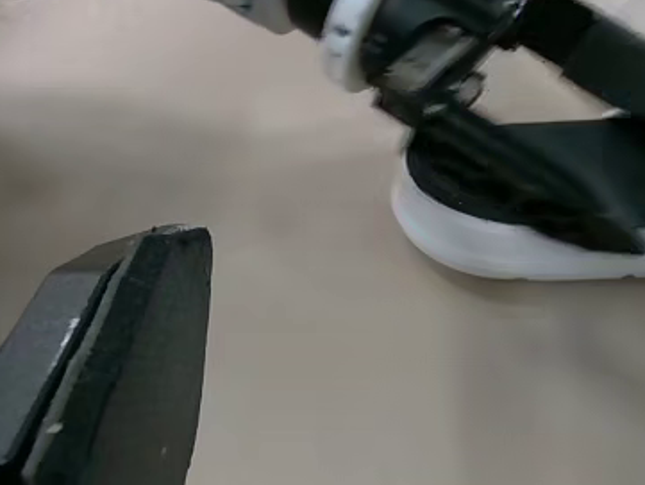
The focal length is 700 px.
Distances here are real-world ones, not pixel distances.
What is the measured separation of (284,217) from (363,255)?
1.44 inches

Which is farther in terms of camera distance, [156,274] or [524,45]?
[524,45]

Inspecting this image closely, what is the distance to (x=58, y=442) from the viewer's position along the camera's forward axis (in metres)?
0.06

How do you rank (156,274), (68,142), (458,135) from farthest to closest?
(68,142), (458,135), (156,274)

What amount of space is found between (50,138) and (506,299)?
8.24 inches

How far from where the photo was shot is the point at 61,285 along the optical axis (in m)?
0.07

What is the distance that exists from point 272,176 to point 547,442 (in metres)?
0.15

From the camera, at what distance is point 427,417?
21.7cm

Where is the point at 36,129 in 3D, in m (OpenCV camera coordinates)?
(-0.128, -0.051, 0.324)

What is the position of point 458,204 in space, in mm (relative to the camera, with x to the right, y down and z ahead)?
(47, -13, 242)

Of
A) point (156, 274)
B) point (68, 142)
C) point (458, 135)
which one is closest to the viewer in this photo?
point (156, 274)

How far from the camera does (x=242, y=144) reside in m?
0.32

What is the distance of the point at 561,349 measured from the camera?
0.23m

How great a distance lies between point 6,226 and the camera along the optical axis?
0.28m

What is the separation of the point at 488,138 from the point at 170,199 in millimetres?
137

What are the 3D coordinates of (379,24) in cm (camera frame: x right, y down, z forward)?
(1.8, -6.7, 21.2)

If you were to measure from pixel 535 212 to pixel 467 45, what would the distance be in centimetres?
5.7

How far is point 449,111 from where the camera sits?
0.704ft

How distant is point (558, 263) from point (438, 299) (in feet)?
0.14

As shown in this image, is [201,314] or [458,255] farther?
[458,255]

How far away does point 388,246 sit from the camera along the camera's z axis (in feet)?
0.89

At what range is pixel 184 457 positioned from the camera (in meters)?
0.09

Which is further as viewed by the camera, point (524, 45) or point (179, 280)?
point (524, 45)
